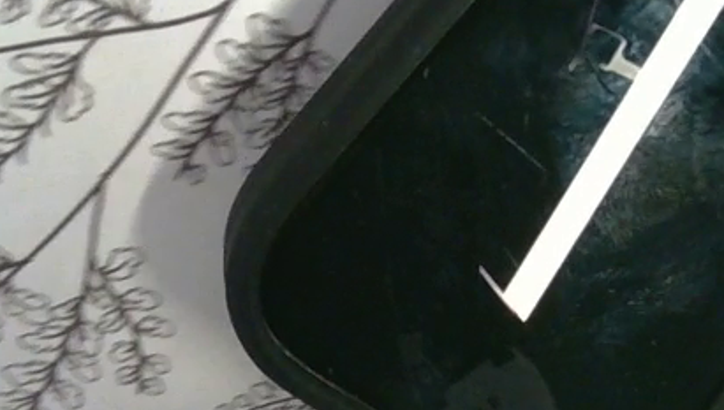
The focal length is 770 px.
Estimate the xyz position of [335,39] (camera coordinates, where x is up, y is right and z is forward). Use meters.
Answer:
(0.016, -0.003, 0.075)

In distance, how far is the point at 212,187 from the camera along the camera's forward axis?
0.256 feet

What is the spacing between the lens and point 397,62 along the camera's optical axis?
0.244 ft

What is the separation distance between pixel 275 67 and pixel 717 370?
69 millimetres

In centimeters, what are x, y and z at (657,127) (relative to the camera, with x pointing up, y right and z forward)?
(0.9, 3.2, 8.3)

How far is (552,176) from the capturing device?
0.272 feet

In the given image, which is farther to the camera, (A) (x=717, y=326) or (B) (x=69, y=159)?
(A) (x=717, y=326)

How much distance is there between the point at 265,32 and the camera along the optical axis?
0.241 feet

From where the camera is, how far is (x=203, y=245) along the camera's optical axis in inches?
3.16

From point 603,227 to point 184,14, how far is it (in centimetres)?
5.1

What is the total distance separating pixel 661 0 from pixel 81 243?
0.210 feet

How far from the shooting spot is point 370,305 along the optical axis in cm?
8.4

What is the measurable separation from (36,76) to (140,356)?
0.104 feet

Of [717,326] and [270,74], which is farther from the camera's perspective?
[717,326]

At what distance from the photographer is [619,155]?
8.4 centimetres

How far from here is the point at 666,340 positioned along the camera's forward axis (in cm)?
9.4

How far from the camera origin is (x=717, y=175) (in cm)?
8.8

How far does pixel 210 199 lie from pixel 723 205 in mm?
59

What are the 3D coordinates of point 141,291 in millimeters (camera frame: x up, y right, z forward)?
(-9, -23, 81)

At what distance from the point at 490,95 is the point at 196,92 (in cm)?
2.9
